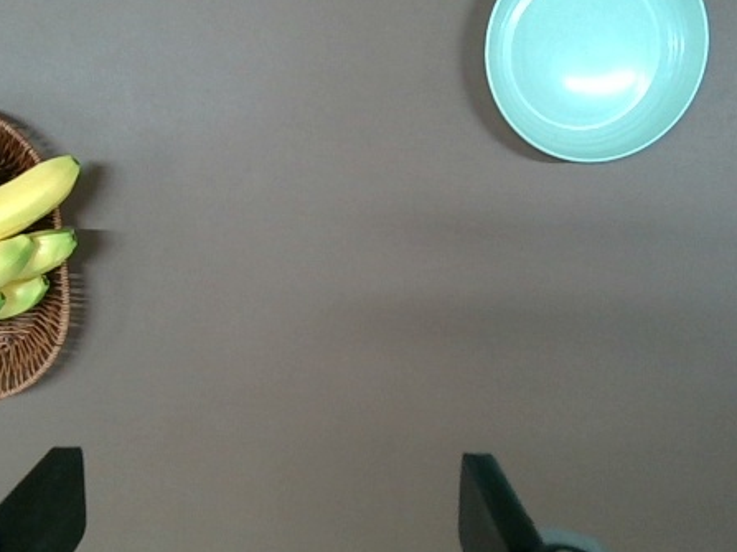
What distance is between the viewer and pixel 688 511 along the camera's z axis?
27.59 inches

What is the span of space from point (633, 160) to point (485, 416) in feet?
0.936

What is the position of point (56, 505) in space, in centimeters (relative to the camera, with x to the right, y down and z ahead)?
(-6.6, 4.8, 13.1)

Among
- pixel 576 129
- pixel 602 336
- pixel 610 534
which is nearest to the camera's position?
pixel 576 129

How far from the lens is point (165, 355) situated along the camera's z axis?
0.614 metres

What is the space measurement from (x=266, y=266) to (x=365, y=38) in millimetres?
229

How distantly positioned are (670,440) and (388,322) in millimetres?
317

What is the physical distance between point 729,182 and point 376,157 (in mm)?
339

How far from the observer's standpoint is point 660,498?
695 mm

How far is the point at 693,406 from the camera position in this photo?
67.7cm

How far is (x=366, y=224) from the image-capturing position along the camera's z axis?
60.7 centimetres

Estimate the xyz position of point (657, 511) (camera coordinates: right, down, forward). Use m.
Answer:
(0.297, 0.244, 0.698)

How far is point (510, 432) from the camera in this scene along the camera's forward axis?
0.665 meters

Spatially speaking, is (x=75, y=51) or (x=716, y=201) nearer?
(x=75, y=51)

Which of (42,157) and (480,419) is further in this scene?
(480,419)

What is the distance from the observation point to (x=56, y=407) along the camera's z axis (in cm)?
61.4

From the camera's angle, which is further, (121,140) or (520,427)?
(520,427)

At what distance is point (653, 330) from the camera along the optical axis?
0.657 metres

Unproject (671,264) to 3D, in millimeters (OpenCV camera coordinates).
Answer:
(292, -12, 644)

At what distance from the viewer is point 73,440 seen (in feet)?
2.044

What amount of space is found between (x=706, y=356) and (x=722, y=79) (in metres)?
0.269

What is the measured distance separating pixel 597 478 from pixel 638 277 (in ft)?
0.696

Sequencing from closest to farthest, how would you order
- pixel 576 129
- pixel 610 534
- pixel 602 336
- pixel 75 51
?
pixel 75 51 → pixel 576 129 → pixel 602 336 → pixel 610 534
